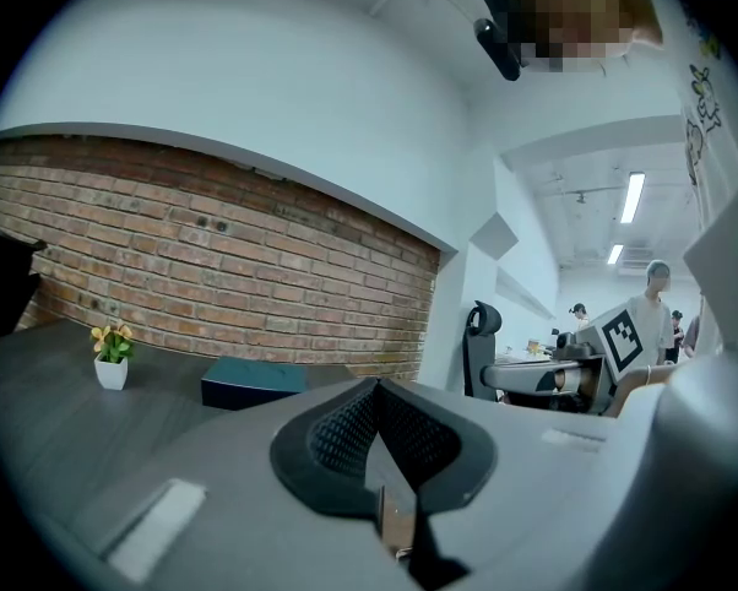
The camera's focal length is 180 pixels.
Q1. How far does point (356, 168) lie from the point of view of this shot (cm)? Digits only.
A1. 59.2

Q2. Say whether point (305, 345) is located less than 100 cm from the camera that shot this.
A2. yes

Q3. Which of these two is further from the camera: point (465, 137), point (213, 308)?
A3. point (465, 137)

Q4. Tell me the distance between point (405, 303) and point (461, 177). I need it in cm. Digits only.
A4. 86.4

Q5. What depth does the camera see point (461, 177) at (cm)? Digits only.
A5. 94.4

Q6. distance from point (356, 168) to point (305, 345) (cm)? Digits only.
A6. 69.0

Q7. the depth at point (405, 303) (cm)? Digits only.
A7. 93.9

